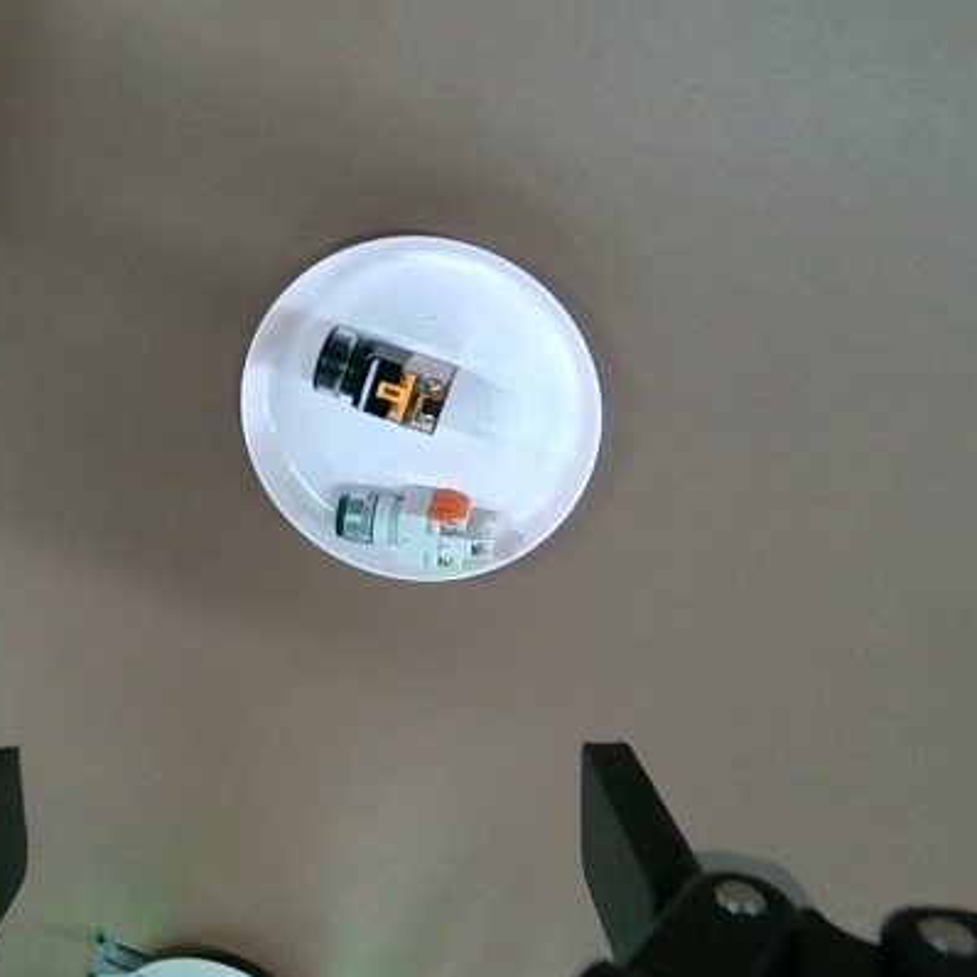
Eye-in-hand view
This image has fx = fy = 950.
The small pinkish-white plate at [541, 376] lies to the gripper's right.
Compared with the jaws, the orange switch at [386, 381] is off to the right.
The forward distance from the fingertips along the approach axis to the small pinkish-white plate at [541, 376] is 31.8 centimetres.
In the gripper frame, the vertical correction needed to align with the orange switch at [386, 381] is 4.0 centimetres up.
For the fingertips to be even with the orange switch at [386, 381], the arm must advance 31.9 centimetres.
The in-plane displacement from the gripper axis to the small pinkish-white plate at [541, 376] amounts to 10.2 centimetres to the right and 4.3 centimetres up.
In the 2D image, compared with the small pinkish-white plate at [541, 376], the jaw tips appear lower.
